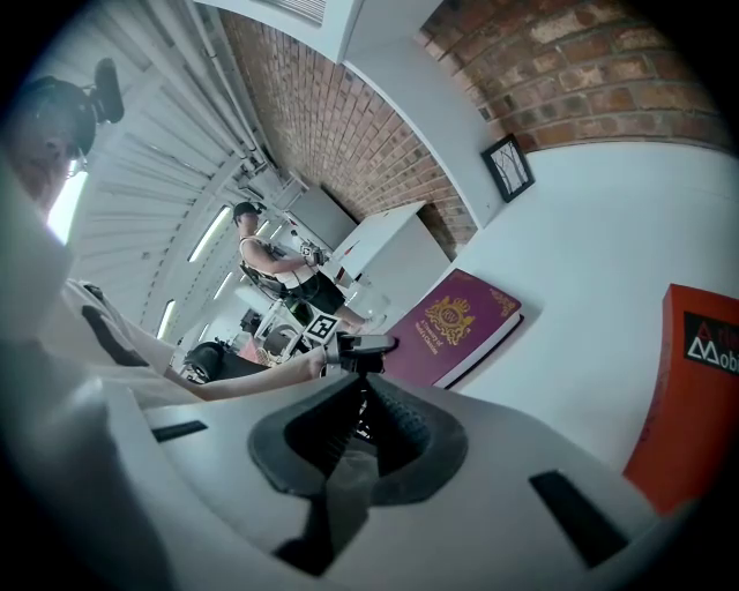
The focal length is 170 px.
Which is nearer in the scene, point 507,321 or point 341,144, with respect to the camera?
point 507,321

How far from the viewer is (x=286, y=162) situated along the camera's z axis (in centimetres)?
217.8

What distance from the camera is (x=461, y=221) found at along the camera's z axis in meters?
0.853

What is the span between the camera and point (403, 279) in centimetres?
102.9

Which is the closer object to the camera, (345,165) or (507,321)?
(507,321)

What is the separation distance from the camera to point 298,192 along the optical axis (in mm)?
2676

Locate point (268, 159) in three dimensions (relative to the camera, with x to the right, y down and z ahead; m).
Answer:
(-1.638, -2.192, 2.256)

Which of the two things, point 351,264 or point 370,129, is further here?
point 351,264

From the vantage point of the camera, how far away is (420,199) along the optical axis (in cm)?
96.4

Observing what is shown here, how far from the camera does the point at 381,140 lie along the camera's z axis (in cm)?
74.0

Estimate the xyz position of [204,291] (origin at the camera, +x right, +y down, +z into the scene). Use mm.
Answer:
(-3367, -10, 2852)

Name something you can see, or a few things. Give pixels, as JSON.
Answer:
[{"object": "red book", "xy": [692, 391]}]

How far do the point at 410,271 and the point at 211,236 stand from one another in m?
3.319

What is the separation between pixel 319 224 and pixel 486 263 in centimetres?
222.6

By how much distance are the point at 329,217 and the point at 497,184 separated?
7.057ft

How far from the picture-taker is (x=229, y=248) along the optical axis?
2857 millimetres

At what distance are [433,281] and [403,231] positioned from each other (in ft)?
1.251

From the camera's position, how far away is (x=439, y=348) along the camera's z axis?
244mm
